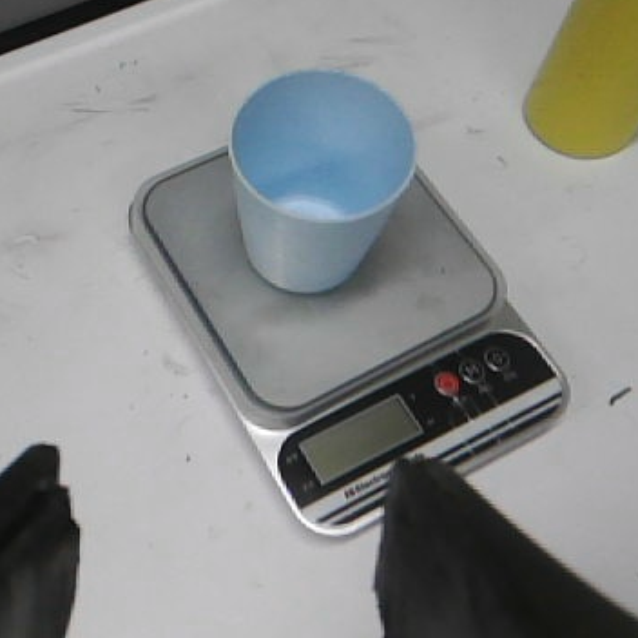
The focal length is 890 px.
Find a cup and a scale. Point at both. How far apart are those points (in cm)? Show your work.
Cup: at (321, 142), depth ≈ 39.3 cm
Scale: at (410, 359), depth ≈ 40.8 cm
Difference in the image plane ≈ 10.6 cm
Depth difference = 40.8 − 39.3 = 1.5 cm
Total distance = √(difference in the image plane² + depth difference²) = √(10.6² + 1.5²) = 10.7 cm
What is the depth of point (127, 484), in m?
0.41
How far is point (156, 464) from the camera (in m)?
0.41
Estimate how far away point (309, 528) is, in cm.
40.2
